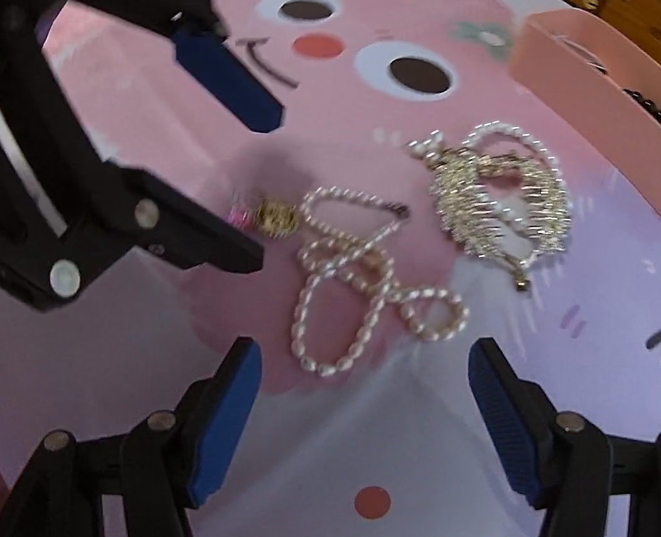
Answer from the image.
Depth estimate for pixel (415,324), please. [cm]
14.7cm.
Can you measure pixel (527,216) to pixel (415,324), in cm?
8.3cm.
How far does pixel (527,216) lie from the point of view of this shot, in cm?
17.3cm.
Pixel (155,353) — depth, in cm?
13.7cm.
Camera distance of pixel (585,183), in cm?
19.3cm.
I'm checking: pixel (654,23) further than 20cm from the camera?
Yes.
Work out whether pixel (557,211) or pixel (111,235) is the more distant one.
Pixel (557,211).
